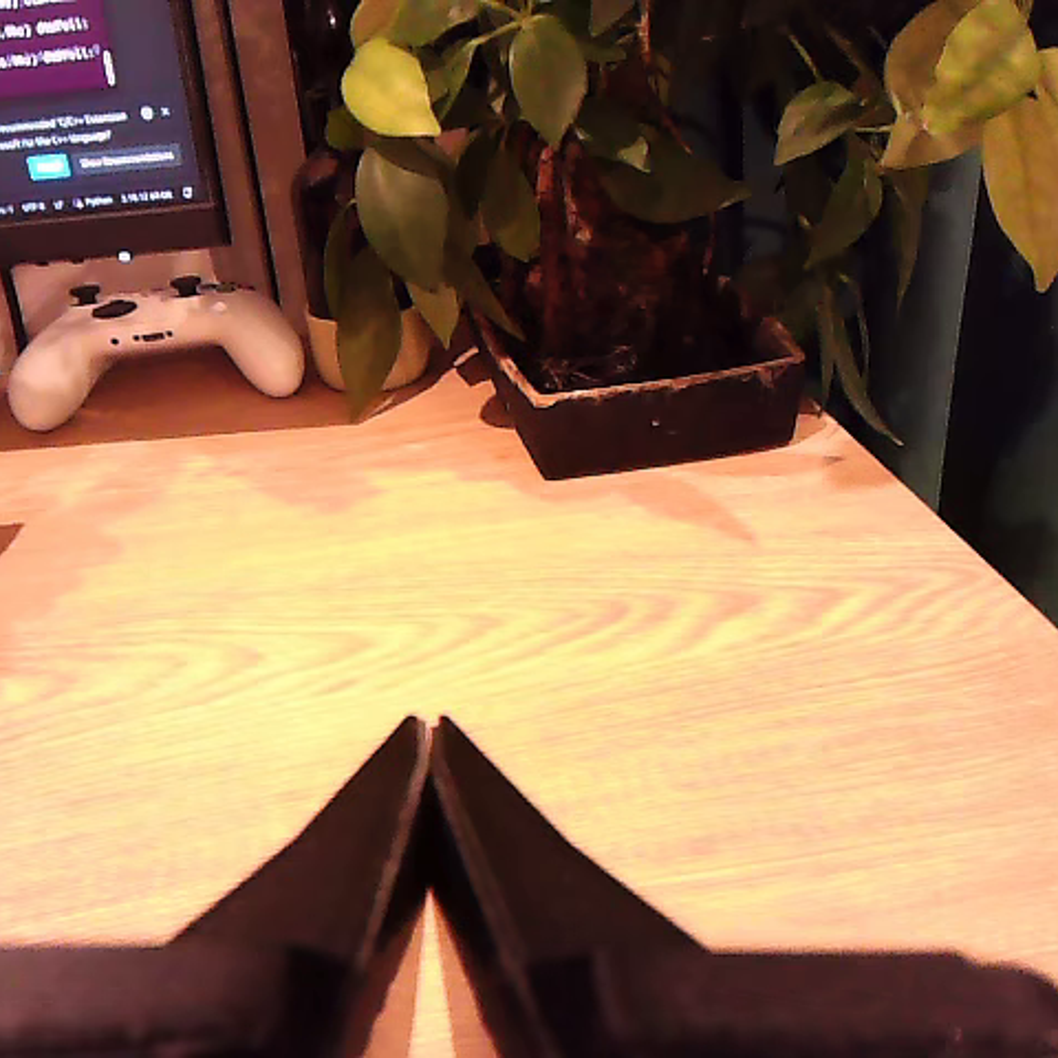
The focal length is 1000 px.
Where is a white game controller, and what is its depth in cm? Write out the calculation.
Pixel: (62, 362)
Endpoints: (14, 366), (286, 326)
Size in the image = sqrt((286 - 14)**2 + (366 - 326)**2) = 275 px
Actual size ~ 14.6 cm
Distance = focal length * actual size / size in the image = 1000 * 14.6 / 275 = 53.1 cm
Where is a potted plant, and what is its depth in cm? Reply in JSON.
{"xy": [538, 192], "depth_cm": 43.5}
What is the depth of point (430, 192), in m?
0.397
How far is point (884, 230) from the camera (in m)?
0.402
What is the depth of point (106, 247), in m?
0.419
